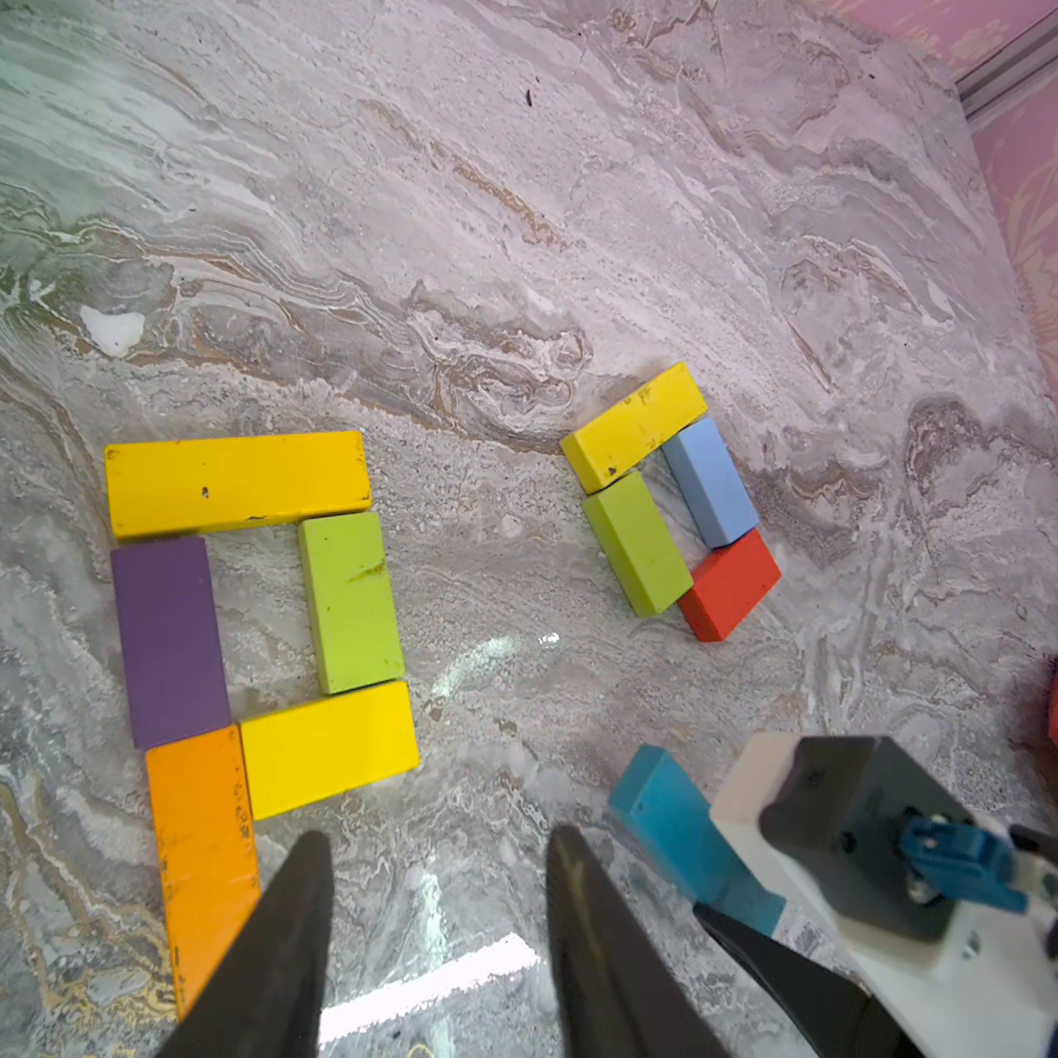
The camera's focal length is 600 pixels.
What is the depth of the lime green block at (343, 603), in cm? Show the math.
Physical size ≈ 3.0 cm
Edge pixels: (311, 608), (392, 596)
Size in pixels = √((392 − 311)² + (608 − 596)²) = 82 px
Distance = focal length × physical size / size in pixels = 600 × 3.0 / 82 = 22.0 cm
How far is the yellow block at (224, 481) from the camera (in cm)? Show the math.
Physical size ≈ 8.9 cm
Edge pixels: (108, 493), (366, 467)
Size in pixels = √((366 − 108)² + (493 − 467)²) = 259 px
Distance = focal length × physical size / size in pixels = 600 × 8.9 / 259 = 20.6 cm
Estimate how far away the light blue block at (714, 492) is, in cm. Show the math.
Physical size ≈ 6.1 cm
Edge pixels: (684, 428), (736, 539)
Size in pixels = √((736 − 684)² + (539 − 428)²) = 123 px
Distance = focal length × physical size / size in pixels = 600 × 6.1 / 123 = 29.8 cm
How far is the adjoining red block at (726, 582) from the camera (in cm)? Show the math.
Physical size ≈ 3.6 cm
Edge pixels: (704, 560), (753, 609)
Size in pixels = √((753 − 704)² + (609 − 560)²) = 69 px
Distance = focal length × physical size / size in pixels = 600 × 3.6 / 69 = 31.3 cm
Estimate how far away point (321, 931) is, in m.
0.088
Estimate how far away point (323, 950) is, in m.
0.089
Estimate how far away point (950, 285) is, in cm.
48.9
